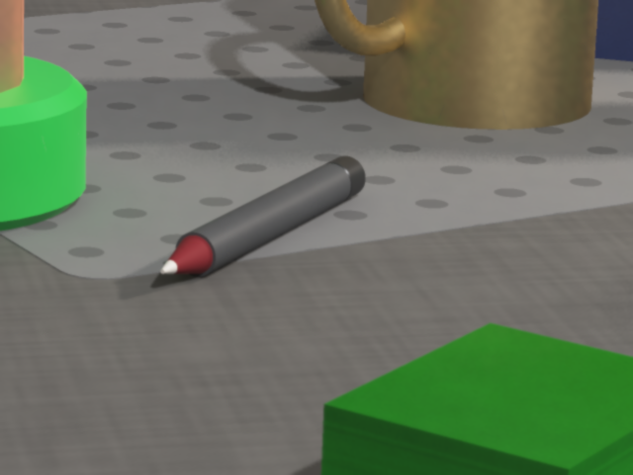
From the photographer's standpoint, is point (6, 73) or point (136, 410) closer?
point (136, 410)

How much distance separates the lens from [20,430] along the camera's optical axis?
1.892ft

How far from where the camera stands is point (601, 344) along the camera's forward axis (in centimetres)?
64.7

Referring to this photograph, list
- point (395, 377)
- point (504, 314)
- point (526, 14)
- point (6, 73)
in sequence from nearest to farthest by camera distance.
point (395, 377) → point (504, 314) → point (6, 73) → point (526, 14)

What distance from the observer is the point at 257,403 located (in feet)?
1.965

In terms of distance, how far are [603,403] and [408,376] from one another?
0.132ft

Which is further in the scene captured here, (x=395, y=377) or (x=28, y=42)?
(x=28, y=42)

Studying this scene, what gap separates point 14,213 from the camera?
0.718 meters

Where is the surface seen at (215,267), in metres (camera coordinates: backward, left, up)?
(-0.686, 0.027, -0.008)

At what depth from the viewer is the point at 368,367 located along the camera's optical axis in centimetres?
62.5

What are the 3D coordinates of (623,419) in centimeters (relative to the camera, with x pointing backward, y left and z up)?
(-51.2, -6.0, -3.6)

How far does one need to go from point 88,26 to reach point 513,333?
0.451m

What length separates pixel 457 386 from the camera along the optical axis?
52.6cm

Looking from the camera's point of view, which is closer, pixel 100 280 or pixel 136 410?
pixel 136 410

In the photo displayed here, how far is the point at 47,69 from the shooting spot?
0.757m

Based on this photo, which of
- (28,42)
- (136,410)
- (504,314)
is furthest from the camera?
(28,42)

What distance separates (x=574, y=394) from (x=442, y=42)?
33.5 centimetres

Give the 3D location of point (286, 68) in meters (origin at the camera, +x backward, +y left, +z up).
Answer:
(-0.924, 0.011, 0.060)

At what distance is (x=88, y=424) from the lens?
58.2 centimetres

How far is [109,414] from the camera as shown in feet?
1.931

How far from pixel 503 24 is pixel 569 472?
14.68 inches

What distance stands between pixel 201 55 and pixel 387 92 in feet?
0.331

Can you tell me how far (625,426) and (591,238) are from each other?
23.1 centimetres
